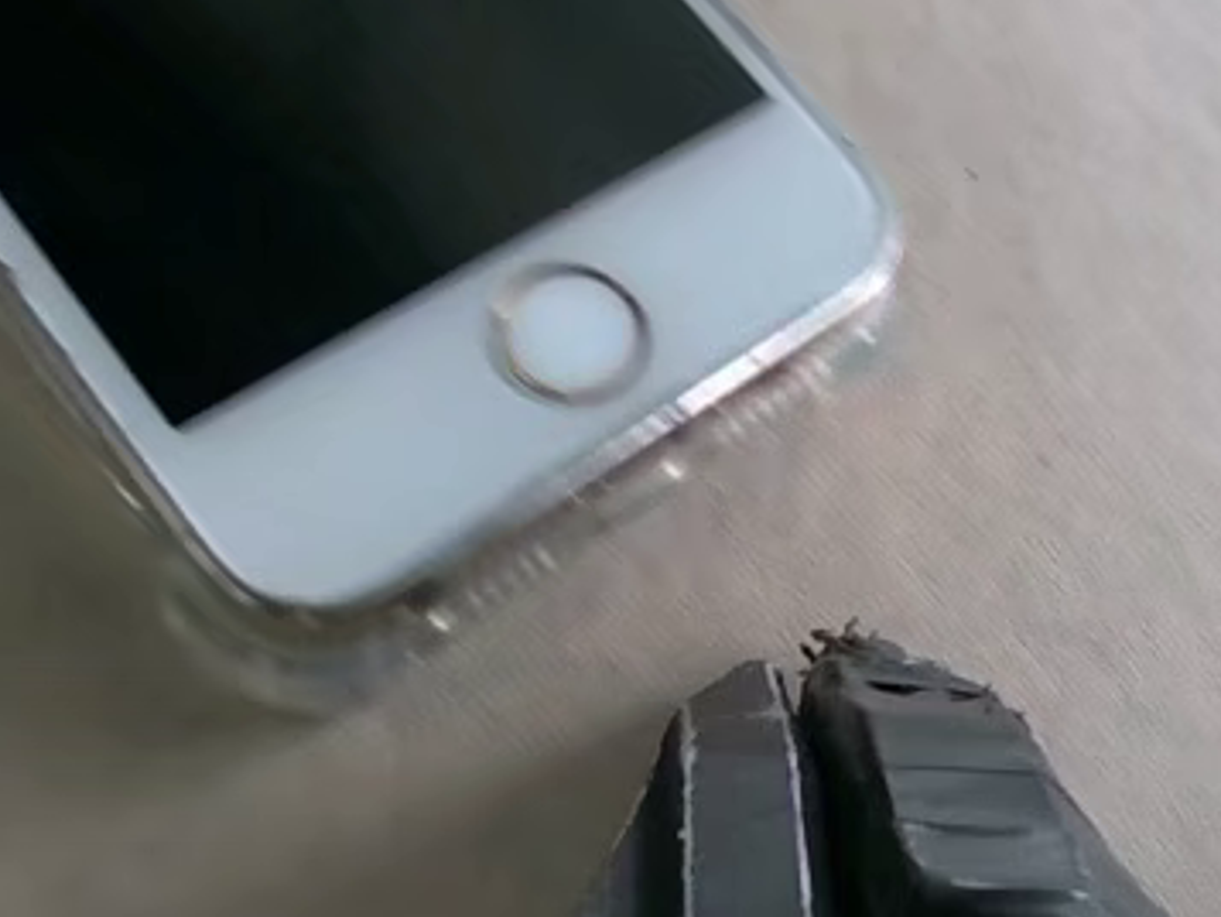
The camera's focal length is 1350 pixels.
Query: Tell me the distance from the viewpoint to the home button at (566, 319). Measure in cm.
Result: It's 9.5 centimeters away.
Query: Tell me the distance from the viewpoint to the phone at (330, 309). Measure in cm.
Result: It's 9.2 centimeters away.
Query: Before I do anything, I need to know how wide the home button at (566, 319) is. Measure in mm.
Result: 11 millimeters
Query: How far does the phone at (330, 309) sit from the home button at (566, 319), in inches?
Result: About 0.6 inches, straight-line.
